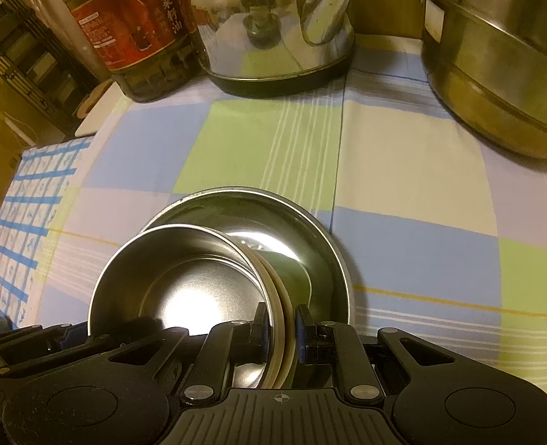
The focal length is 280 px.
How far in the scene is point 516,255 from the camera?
7.83 inches

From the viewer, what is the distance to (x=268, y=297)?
0.393ft

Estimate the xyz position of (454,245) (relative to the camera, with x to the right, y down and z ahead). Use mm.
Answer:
(165, 18, 220)

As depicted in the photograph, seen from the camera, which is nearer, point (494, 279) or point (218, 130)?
point (494, 279)

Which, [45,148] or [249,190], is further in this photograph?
[45,148]

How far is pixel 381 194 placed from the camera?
0.26m

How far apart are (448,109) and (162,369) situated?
38.5 centimetres

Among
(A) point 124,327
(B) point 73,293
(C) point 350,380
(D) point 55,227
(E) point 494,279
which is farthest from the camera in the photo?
(D) point 55,227

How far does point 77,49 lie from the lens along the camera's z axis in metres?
1.34

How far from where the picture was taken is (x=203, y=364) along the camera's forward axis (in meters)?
0.07

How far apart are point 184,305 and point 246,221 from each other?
0.10 meters

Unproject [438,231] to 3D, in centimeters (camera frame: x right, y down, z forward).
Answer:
(15.2, 0.6, 22.9)

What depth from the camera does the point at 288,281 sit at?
228 millimetres

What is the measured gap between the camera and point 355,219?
251 mm

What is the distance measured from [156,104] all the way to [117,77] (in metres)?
0.09

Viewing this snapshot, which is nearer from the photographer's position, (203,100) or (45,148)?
(203,100)

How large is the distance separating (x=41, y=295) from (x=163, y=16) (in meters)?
0.42

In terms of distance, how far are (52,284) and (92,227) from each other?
100 millimetres

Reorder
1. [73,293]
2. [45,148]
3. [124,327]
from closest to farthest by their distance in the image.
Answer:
[124,327] → [73,293] → [45,148]

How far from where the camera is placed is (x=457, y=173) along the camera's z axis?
250 millimetres

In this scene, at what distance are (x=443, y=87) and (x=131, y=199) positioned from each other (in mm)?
399

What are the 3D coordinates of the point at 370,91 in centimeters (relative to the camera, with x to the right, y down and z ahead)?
(12.3, -17.1, 32.3)

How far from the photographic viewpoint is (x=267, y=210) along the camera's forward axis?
0.24m
